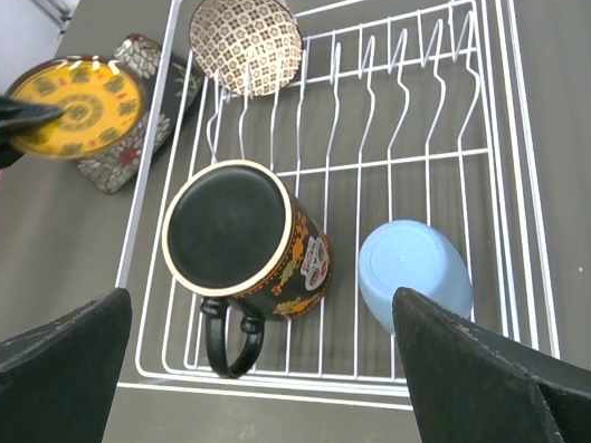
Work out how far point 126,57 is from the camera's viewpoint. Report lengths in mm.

602 mm

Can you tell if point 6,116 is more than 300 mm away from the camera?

yes

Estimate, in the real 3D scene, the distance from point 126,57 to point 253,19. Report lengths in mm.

255 mm

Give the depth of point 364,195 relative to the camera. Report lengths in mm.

423 mm

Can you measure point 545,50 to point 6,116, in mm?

522 mm

